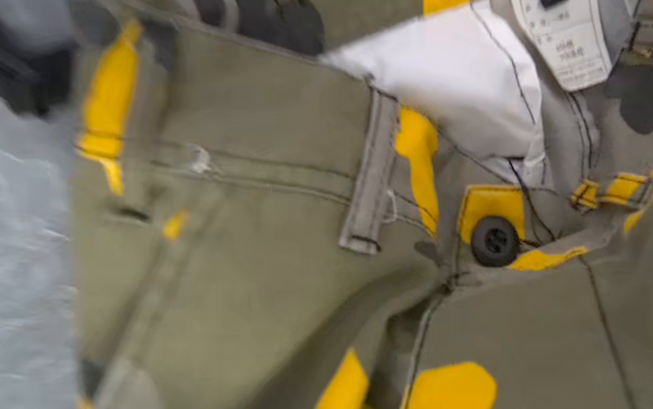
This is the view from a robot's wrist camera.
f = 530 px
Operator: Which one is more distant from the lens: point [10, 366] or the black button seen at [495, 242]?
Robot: Point [10, 366]
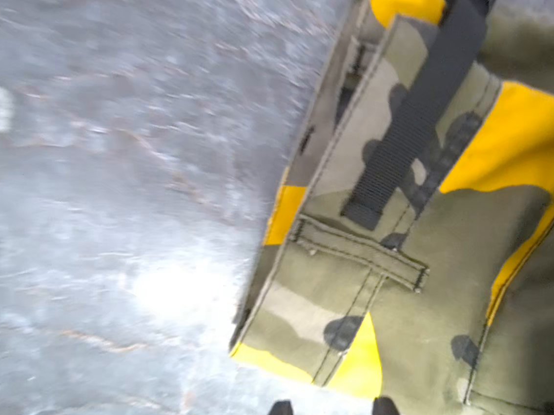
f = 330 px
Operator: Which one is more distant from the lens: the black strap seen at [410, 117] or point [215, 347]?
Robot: Point [215, 347]
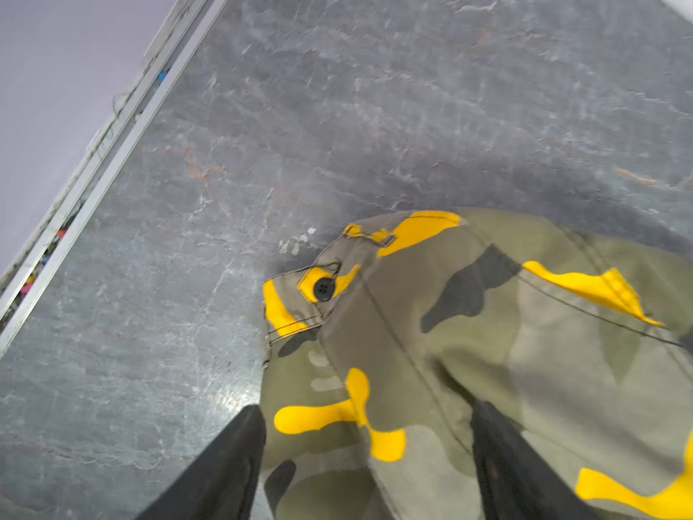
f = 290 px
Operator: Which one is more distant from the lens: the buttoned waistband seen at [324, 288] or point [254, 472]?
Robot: The buttoned waistband seen at [324, 288]
